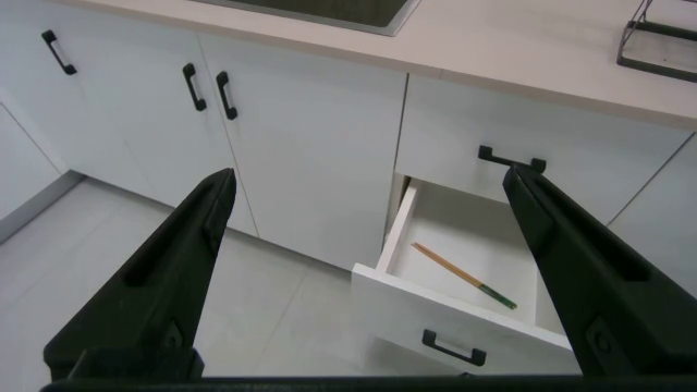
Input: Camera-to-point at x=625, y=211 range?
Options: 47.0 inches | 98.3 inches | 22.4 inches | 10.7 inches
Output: 22.4 inches
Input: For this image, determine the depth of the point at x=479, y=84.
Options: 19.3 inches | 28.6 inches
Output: 19.3 inches
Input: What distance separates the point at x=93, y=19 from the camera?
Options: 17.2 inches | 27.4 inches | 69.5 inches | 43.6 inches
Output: 27.4 inches
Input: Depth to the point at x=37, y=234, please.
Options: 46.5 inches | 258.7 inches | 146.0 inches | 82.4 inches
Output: 46.5 inches
